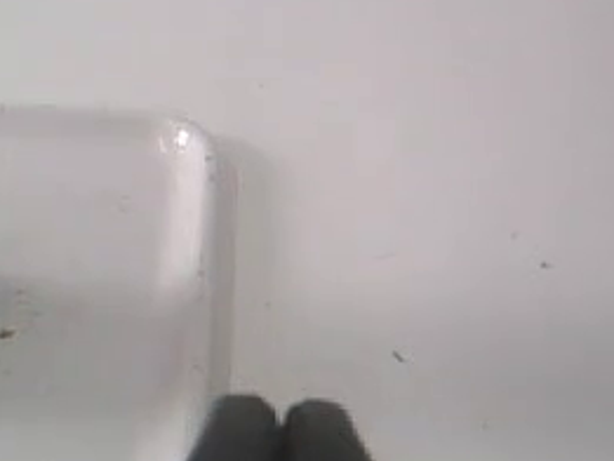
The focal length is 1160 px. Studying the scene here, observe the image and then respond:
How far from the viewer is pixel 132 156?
0.459 m

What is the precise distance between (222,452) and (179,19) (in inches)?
18.94

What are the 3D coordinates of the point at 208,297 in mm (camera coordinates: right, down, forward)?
(-33, 22, 390)

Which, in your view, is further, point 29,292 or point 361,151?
point 361,151

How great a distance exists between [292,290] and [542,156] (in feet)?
0.457

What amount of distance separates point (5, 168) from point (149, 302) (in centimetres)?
10.0

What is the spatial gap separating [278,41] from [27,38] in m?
0.119

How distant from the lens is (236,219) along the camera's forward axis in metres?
0.430

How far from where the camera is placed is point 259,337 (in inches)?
14.88

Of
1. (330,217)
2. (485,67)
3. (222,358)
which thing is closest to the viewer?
(222,358)

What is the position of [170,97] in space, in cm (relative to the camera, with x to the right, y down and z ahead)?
(-6.0, -5.8, 50.2)

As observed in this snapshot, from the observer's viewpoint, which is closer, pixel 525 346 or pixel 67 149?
pixel 525 346

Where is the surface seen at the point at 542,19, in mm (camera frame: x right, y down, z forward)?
(119, -107, 588)

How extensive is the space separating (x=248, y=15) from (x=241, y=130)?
0.112m

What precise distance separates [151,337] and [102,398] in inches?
1.21

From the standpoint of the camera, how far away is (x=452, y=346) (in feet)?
1.248

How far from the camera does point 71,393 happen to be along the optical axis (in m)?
0.351

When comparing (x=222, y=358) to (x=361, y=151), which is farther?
(x=361, y=151)

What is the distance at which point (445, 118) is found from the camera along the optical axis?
1.641 ft

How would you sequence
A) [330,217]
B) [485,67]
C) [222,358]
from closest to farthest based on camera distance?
[222,358], [330,217], [485,67]

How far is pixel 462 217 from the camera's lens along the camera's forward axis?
44.0 cm

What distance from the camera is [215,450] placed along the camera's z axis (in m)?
0.103

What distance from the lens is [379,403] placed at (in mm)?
356
